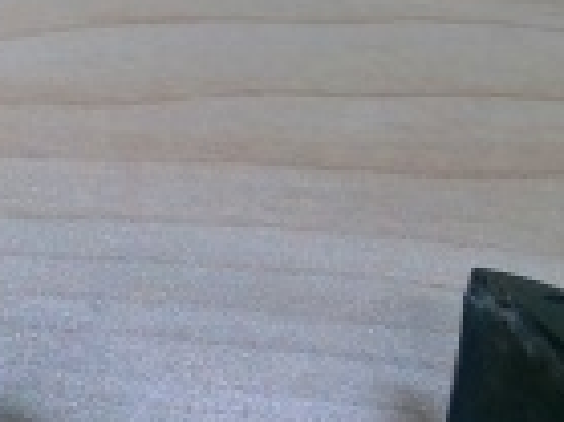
**Depth reading at pixel [213, 58]? No need to be exact.**
142 mm

**what depth is pixel [172, 330] at
No need to be exact.**
114 mm

**Estimate how far from the lens pixel [103, 6] is. No need to be exact.**
146 mm

**Guess how far pixel [257, 123] is from the lens. No need to be exact.**
136 mm

